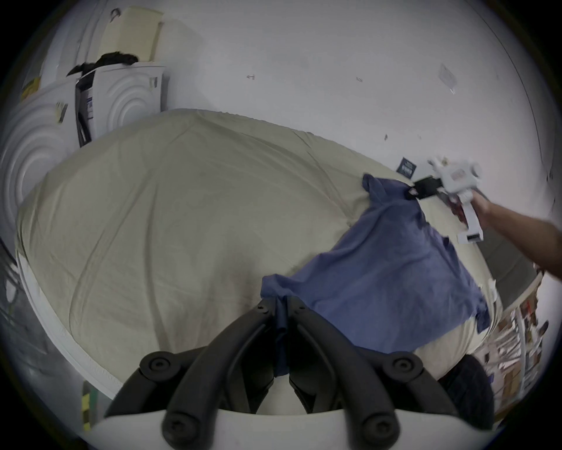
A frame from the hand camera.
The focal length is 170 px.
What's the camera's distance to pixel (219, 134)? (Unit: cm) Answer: 45.7 centimeters.
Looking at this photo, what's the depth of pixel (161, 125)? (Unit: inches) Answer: 17.9 inches.
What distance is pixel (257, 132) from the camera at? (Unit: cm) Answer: 57.3 centimeters.
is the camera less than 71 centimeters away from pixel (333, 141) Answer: No.
